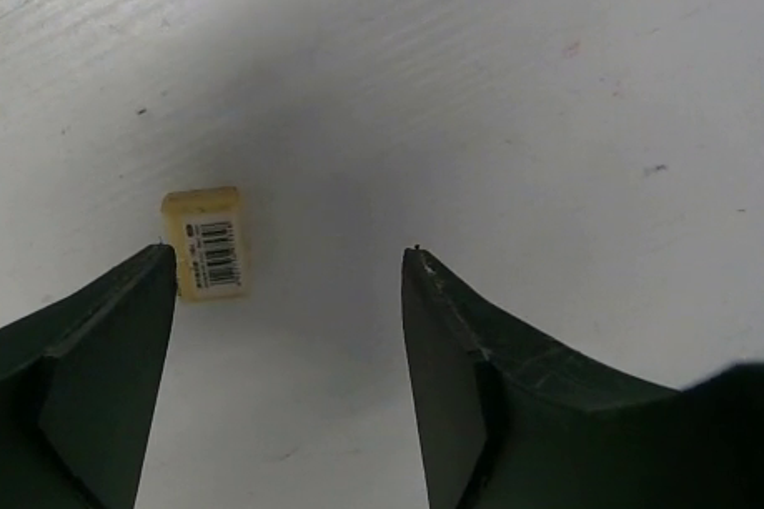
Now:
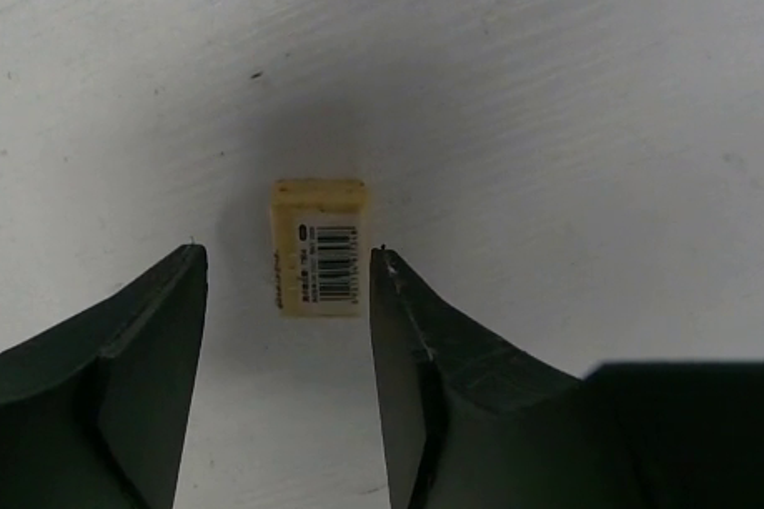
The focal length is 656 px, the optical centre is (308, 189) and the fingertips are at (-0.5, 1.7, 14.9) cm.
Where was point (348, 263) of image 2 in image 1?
[229, 252]
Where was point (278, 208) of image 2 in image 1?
[169, 214]
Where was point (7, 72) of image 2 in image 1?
out of view
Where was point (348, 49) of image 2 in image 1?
[211, 85]
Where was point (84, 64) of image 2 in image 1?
[3, 114]
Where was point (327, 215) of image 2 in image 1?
[207, 214]
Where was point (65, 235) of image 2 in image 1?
out of view
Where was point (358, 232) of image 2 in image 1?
[233, 225]
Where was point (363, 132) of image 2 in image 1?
[231, 148]
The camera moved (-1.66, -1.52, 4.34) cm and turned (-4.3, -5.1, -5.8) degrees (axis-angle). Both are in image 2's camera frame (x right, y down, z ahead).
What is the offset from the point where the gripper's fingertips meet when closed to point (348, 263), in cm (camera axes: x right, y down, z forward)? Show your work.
In image 1: (229, 252)
Lens distortion: small
With the camera's turn undone = (229, 252) rotated by (4.3, 5.1, 5.8) degrees = (284, 197)
Shift in y = 197 - 263 = -66 px
Pixels from centre = 197 - 189 = 8 px
Depth = (focal length * move down - pixels from centre * move ahead) / shift = (656 * (-1.52) - 8 * 4.34) / (-66) = (-997.12 - 34.72) / (-66) = -1031.84 / (-66) = 15.6 cm
Right of the camera = (x - centre x) * depth / focal length = (348 - 308) * 15.6 / 656 = 1.0 cm
Down from the camera = (y - centre y) * depth / focal length = (263 - 189) * 15.6 / 656 = 1.8 cm
From the fingertips = (right, down, depth) - fingertips = (1.0, 1.8, 15.6) - (-0.5, 1.7, 14.9) = (1.5, 0.1, 0.7) cm
Is that point where the fingertips would close? yes
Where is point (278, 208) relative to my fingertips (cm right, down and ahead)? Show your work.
In image 1: (169, 214)
Lens distortion: small
With the camera's turn undone = (169, 214) rotated by (4.3, 5.1, 5.8) degrees = (230, 154)
Shift in y = 154 - 208 = -54 px
Pixels from centre = 154 - 189 = -35 px
Depth = (focal length * move down - pixels from centre * move ahead) / shift = (656 * (-1.52) - (-35) * 4.34) / (-54) = (-997.12 - (-151.9)) / (-54) = -845.22 / (-54) = 15.7 cm
Right of the camera = (x - centre x) * depth / focal length = (278 - 308) * 15.7 / 656 = -0.7 cm
Down from the camera = (y - centre y) * depth / focal length = (208 - 189) * 15.7 / 656 = 0.5 cm
From the fingertips = (right, down, depth) - fingertips = (-0.7, 0.5, 15.7) - (-0.5, 1.7, 14.9) = (-0.2, -1.2, 0.8) cm
Is that point where the fingertips would close? maybe
